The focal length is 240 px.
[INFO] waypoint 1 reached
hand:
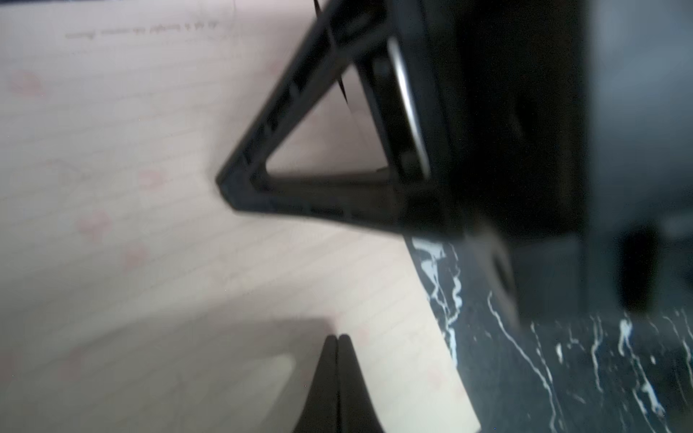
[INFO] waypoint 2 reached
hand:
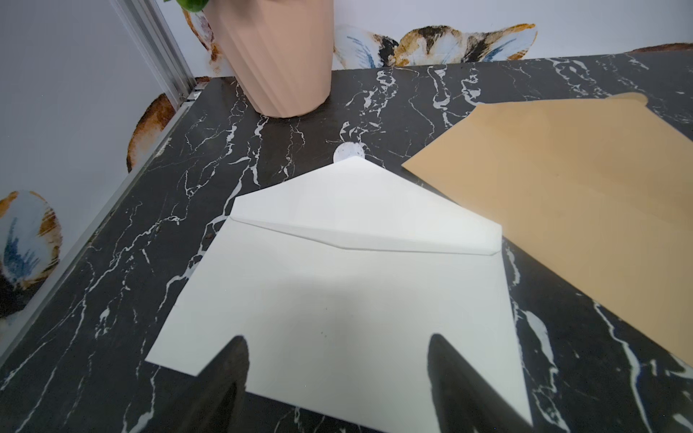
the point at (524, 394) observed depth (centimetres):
13
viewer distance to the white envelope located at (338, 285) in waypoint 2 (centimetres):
17
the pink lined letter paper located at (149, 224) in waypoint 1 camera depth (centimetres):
9
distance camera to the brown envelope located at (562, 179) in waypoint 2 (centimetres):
20
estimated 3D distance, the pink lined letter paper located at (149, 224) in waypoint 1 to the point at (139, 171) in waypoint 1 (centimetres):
2
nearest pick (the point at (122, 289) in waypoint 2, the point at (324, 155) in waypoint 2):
point at (122, 289) in waypoint 2
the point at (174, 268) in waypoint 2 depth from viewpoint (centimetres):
19
